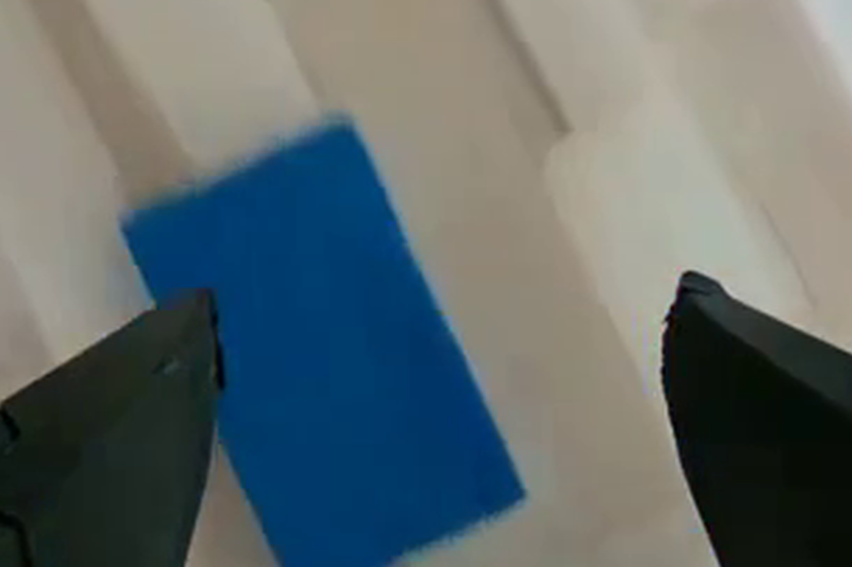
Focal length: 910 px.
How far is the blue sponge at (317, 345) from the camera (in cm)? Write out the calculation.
Actual span ≈ 10.2 cm
Endpoints: (234, 169), (414, 550)
Apparent span = √((414 − 234)² + (550 − 169)²) = 421 px
Distance from the camera = focal length × actual span ÷ apparent span = 910 × 10.2 ÷ 421 = 22.0 cm
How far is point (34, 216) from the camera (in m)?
0.23
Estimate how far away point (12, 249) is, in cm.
23.4
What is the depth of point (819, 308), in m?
0.24
